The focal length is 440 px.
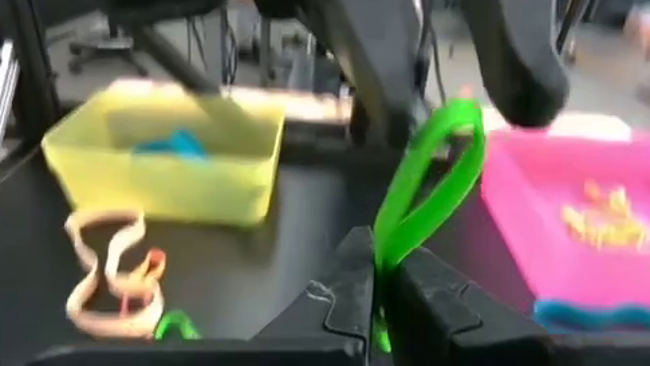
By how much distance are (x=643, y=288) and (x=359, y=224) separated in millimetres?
228

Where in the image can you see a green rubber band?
[432, 185]

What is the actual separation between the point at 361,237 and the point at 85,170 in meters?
0.326

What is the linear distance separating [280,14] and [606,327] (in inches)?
13.13

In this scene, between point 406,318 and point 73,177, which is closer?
point 406,318

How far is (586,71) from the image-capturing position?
358.1 centimetres

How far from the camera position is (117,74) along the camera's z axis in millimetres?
2692

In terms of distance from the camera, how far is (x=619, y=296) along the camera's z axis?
1.053 feet

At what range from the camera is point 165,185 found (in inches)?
14.16

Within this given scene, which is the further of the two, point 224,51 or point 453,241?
point 224,51

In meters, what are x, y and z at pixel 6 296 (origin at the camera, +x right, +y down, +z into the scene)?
(-0.216, 0.077, 0.302)

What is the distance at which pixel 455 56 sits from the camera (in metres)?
3.663

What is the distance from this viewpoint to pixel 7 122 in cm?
45.2

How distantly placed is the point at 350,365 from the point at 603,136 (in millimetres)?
517

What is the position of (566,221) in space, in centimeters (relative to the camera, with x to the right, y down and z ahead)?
(23.4, 3.7, 41.2)

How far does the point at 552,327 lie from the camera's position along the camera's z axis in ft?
1.026

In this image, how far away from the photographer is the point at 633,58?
159.65 inches

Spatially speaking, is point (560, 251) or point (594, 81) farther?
point (594, 81)
